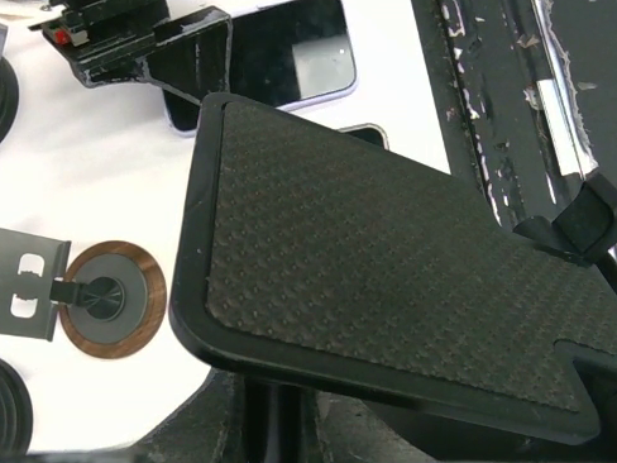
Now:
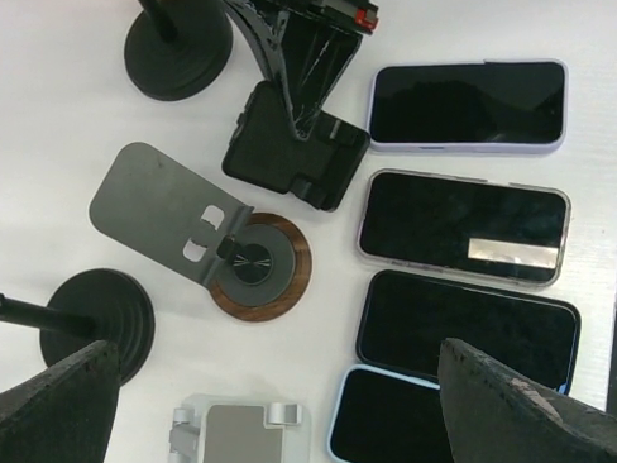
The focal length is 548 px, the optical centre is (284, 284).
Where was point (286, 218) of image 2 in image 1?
[122, 240]
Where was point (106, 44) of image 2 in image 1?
out of view
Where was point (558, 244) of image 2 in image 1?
hidden
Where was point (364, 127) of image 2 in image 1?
[170, 123]
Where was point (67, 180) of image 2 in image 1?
out of view
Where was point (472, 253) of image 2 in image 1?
hidden
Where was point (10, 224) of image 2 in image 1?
out of view
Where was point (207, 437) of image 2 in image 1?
out of view
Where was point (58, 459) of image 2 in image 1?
on the gripper
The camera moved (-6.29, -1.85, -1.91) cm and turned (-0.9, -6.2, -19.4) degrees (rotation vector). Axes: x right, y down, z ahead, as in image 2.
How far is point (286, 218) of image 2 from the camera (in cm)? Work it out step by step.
Match in image 1: (122, 240)
Lens distortion: small
Without the rotation = (122, 240) rotated by (0.9, 6.2, 19.4) degrees = (208, 192)
Shift in x = 208 - 286 = -78 px
Pixels from centre = 208 - 284 = -76 px
Depth = (focal length * move right - pixels from centre * move ahead) / shift = (548 * (-6.29) - (-76) * (-1.91)) / (-78) = (-3446.92 - 145.16) / (-78) = -3592.08 / (-78) = 46.1 cm
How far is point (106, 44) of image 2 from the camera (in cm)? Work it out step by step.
Match in image 1: out of view, so can't triangulate
Estimated depth: about 56.5 cm
